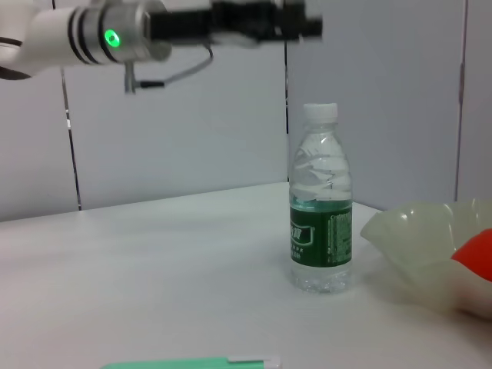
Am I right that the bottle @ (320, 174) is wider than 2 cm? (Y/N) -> Y
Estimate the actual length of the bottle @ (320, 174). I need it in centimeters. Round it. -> It comes to about 18 cm.
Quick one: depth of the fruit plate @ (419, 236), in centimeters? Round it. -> Roughly 51 cm from the viewpoint.
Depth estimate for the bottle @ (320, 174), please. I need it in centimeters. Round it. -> About 42 cm.
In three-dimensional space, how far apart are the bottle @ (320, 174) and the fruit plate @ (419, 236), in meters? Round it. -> Somewhere around 0.16 m.
